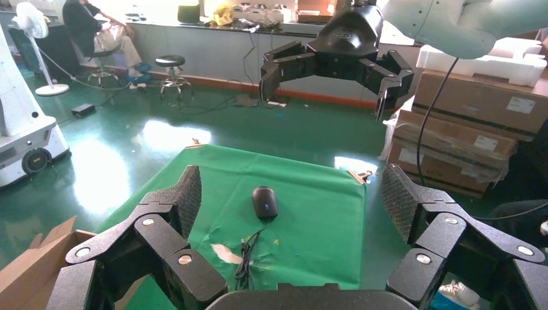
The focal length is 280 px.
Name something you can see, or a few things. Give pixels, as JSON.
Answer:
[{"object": "black mouse", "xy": [265, 201]}]

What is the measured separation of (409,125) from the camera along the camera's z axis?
175.5 centimetres
